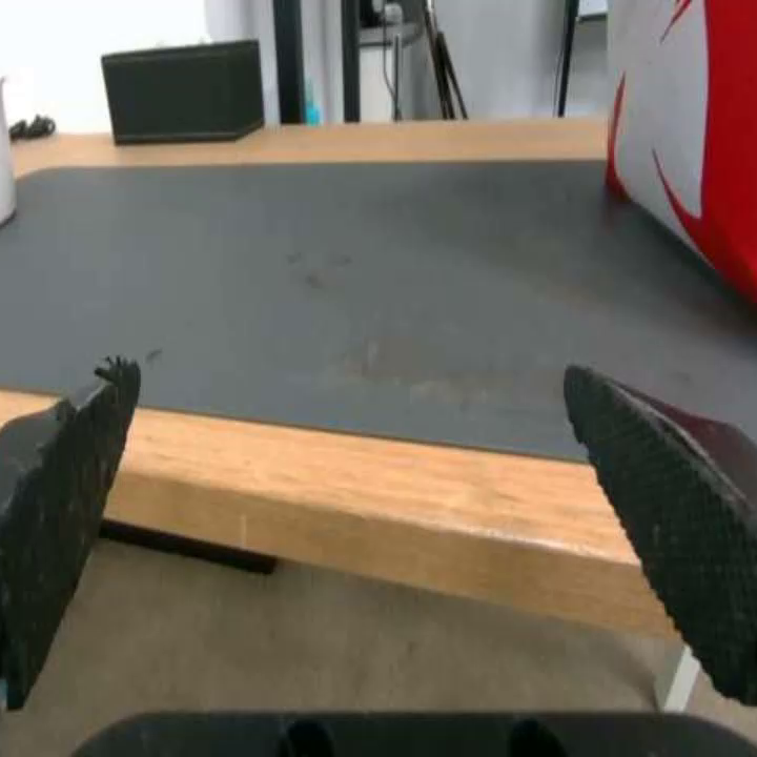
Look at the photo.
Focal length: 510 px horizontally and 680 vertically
<question>Along its longest axis, how long is the black tissue box located at 197,93?</question>
<answer>0.22 m</answer>
<question>Is the black tissue box located at 197,93 farther from the camera than the bag located at 712,77, or is it the other way around?</question>
<answer>The black tissue box</answer>
